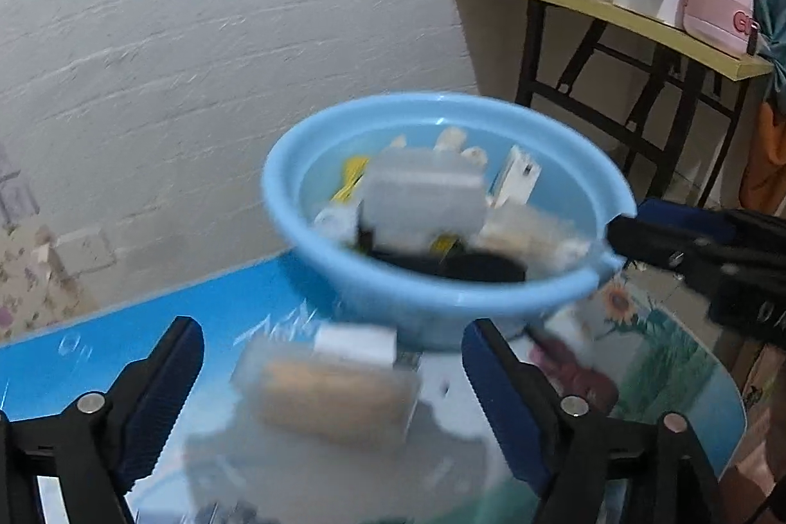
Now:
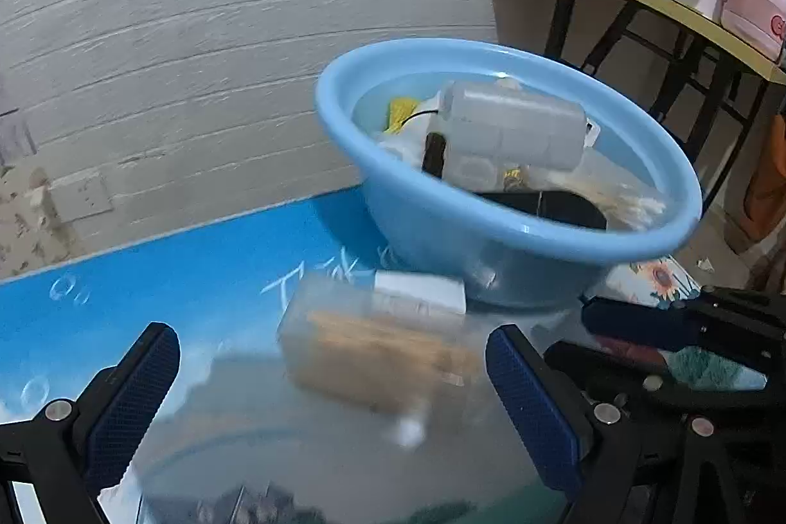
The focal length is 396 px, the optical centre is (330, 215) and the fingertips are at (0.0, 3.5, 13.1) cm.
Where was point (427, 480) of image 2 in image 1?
[369, 498]
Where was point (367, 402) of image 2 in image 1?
[316, 433]
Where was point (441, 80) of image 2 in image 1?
[391, 136]
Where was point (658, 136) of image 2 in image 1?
[600, 166]
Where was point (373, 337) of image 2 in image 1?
[317, 380]
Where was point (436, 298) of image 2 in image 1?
[368, 347]
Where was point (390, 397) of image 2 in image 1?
[334, 429]
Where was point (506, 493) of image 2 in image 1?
[439, 512]
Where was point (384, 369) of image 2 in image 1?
[327, 406]
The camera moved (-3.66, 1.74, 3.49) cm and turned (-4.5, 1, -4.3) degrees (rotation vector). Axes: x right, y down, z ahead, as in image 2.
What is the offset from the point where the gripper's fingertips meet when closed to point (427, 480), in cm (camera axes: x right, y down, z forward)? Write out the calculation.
Match in image 1: (369, 498)
Lens distortion: too large to triangulate
Depth by eye ~ 14.2 cm
Right of the camera ~ 4.3 cm
Down from the camera ~ 11.7 cm
From the fingertips = (right, down, depth) - fingertips = (4.3, 11.7, 14.2) - (0.0, 3.5, 13.1) = (4.3, 8.2, 1.1) cm
Between the fingers? no
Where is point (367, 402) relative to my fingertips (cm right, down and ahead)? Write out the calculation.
Match in image 1: (316, 433)
Lens distortion: too large to triangulate
Depth by eye ~ 16.9 cm
Right of the camera ~ 1.7 cm
Down from the camera ~ 8.7 cm
From the fingertips = (right, down, depth) - fingertips = (1.7, 8.7, 16.9) - (0.0, 3.5, 13.1) = (1.7, 5.2, 3.8) cm
Between the fingers? no
